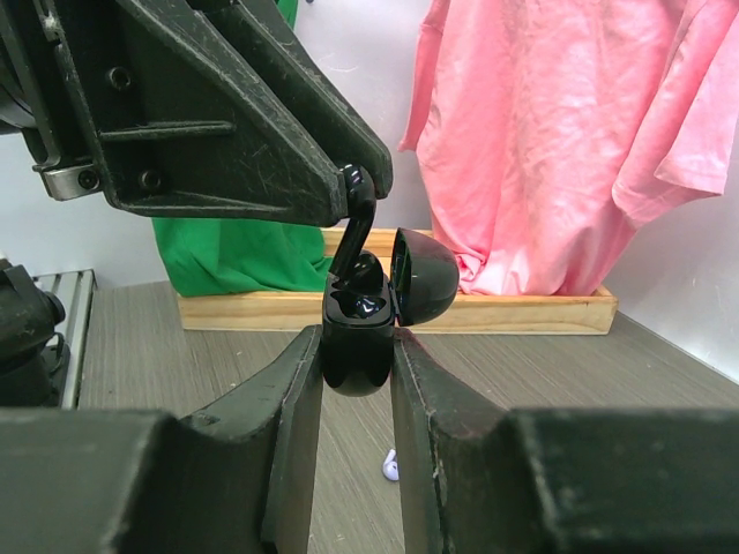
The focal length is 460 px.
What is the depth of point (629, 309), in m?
0.68
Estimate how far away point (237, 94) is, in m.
0.11
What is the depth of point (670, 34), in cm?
44.2
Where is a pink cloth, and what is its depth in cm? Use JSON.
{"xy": [570, 120], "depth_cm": 52.7}
